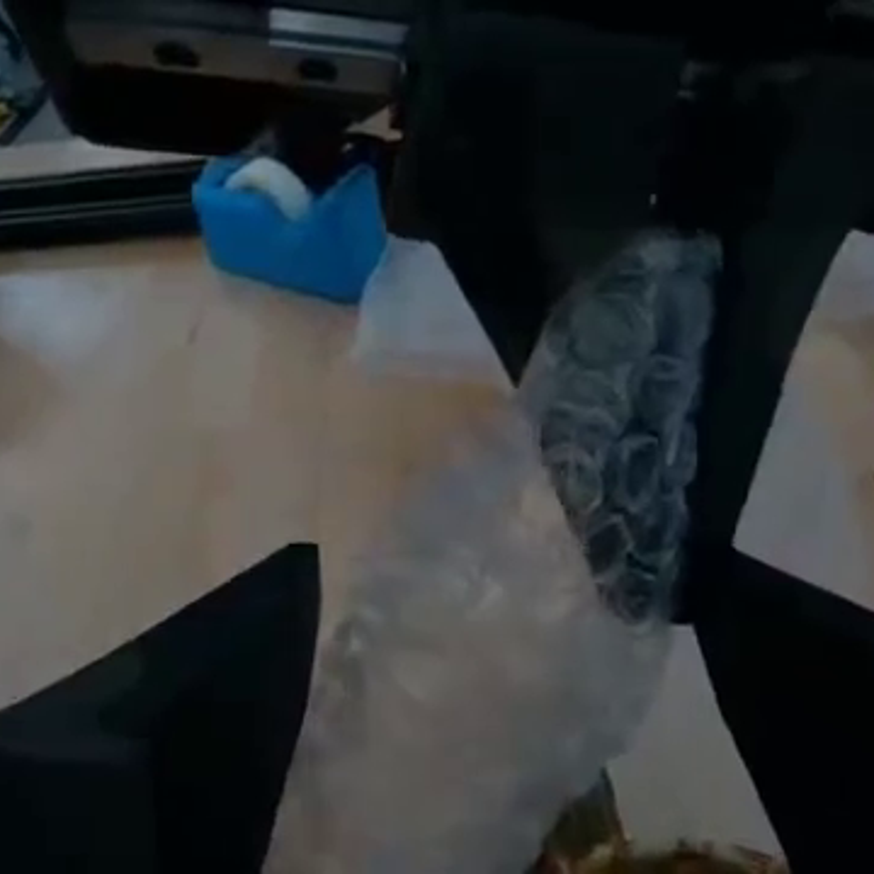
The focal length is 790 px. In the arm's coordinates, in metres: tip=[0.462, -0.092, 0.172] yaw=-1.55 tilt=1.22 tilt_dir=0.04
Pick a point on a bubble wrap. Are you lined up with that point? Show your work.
Bubble wrap: at (498, 647)
Spot straight below the gripper: (503, 581)
Offset right in the image ≈ -0.001 m
Offset up in the image ≈ -0.010 m
Image right, in the arm's axes = (cos(yaw), sin(yaw)) = (cos(-1.55), sin(-1.55)) = (0.021, -1.000)
Image up, in the arm's axes = (-sin(yaw), cos(yaw)) = (1.000, 0.021)
Move = offset right · image right + offset up · image up = -0.001 · (0.021, -1.000) + (-0.010) · (1.000, 0.021) = (-0.010, 0.001) m
Target = tip + move = (0.462, -0.092) + (-0.010, 0.001) = (0.452, -0.091) m
Distance to move = √((-0.010)² + 0.001²) = 0.010 m
Lined up (within 0.02 m)? 0.010 < 0.02, so yes
